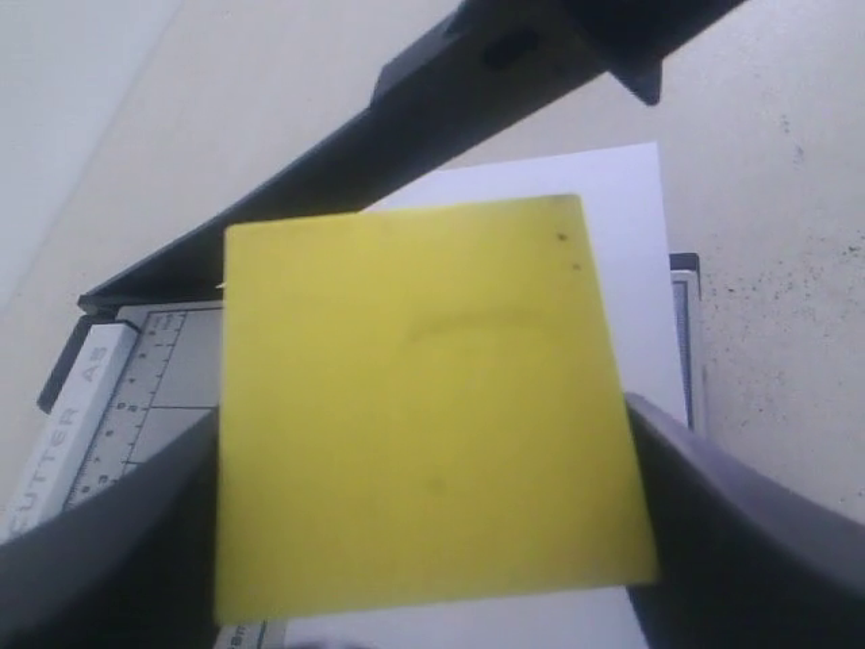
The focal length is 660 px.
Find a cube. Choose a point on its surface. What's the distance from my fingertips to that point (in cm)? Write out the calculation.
Where the fingertips would meet: pixel (438, 471), depth: about 12.0 cm
Cube: pixel (427, 406), depth: about 10.3 cm
Ahead = object depth - fingertip depth = 10.3 - 12.0 = -1.7 cm
Right of the fingertips: about -0.2 cm
Down from the fingertips: about -1.4 cm
Distance = sqrt(ahead^2 + right^2 + down^2) = sqrt((-1.7)^2 + (-0.2)^2 + (-1.4)^2) = 2.2 cm
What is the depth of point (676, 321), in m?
0.184
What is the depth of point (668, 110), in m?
0.276
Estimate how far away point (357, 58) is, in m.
0.389
